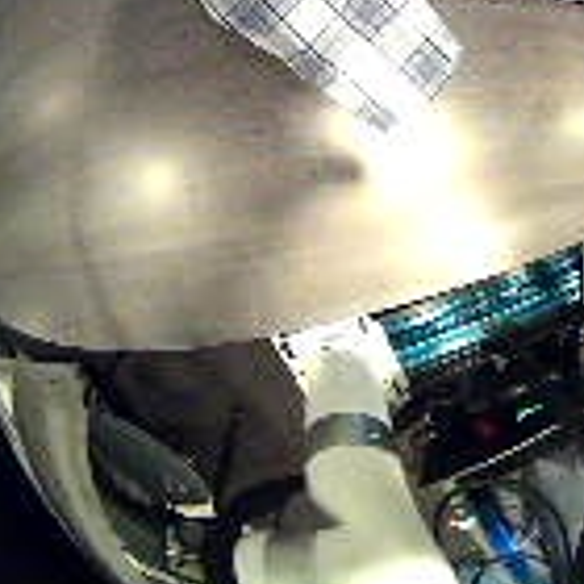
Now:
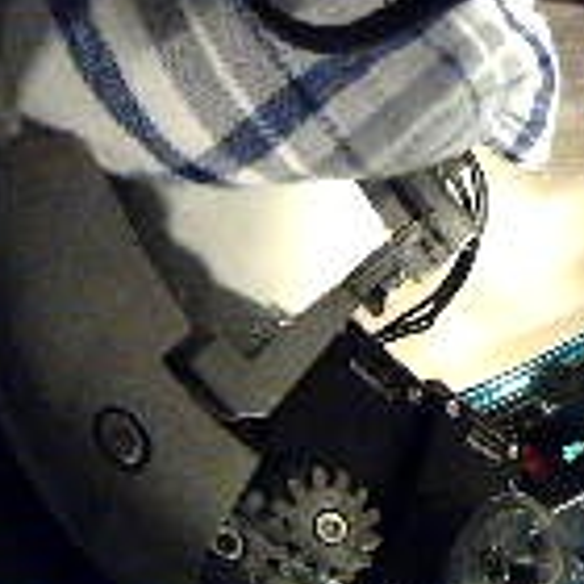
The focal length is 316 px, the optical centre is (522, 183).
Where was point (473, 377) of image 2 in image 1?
[425, 290]
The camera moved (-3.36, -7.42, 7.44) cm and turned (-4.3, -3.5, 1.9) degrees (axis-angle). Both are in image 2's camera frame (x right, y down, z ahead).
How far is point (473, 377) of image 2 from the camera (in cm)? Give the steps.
Same point in image 1: (425, 290)
Lens distortion: too large to triangulate
Depth ~ 23.3 cm
